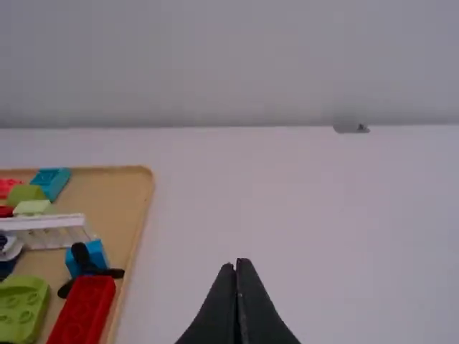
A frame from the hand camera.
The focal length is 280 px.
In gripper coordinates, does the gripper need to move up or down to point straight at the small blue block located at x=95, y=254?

For pointing at the small blue block located at x=95, y=254, the required vertical shift in the tool frame is down.

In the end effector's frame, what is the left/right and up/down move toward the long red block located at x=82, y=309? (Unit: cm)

The in-plane displacement from the gripper axis to the long red block located at x=82, y=309 amounts to 12.8 cm to the left and 13.0 cm down.

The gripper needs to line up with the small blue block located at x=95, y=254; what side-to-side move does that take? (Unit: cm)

Approximately 13.2 cm to the left.

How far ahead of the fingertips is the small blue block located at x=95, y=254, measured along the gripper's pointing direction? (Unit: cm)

Something like 13.2 cm.

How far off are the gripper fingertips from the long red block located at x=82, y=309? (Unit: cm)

Around 20.3 cm to the long red block located at x=82, y=309.

